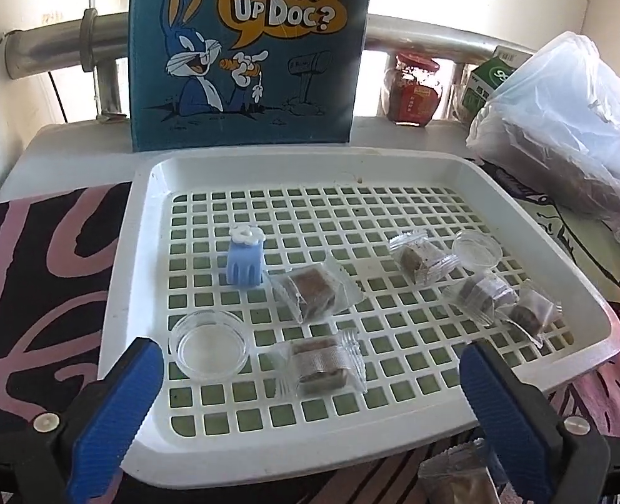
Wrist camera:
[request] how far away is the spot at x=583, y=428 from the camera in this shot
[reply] I'd say 6.4 centimetres.
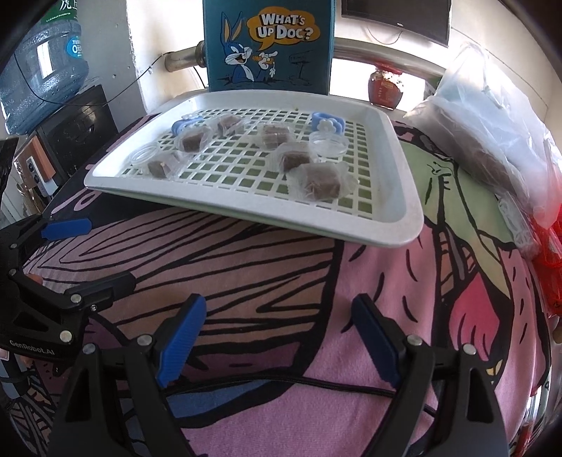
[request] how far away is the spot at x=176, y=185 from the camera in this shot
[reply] I'd say 12.8 centimetres.
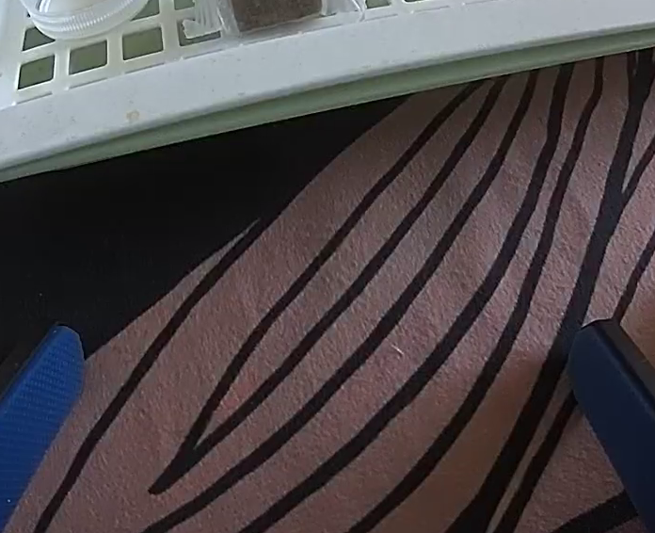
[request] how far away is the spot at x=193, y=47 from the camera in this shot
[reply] I'd say 13.8 centimetres.
